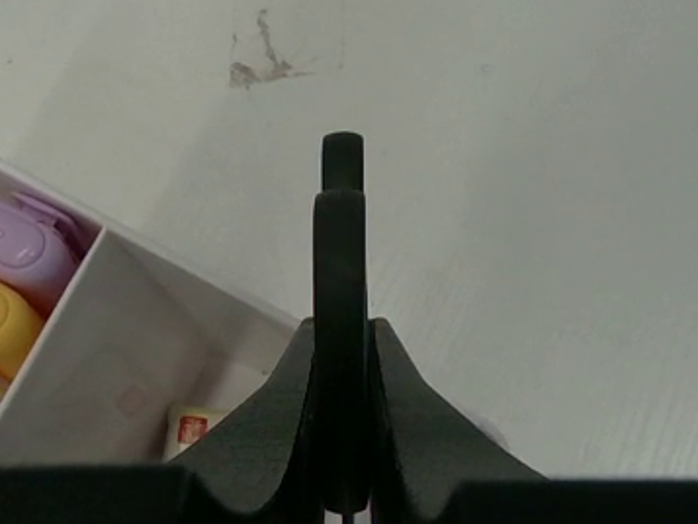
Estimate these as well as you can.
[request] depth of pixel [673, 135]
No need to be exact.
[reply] 28 cm or so.
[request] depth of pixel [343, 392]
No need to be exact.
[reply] 11 cm or so.
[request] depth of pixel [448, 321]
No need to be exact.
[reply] 26 cm or so.
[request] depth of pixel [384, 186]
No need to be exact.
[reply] 28 cm or so.
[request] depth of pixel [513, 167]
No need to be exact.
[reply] 28 cm or so.
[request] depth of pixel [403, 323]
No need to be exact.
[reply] 27 cm or so.
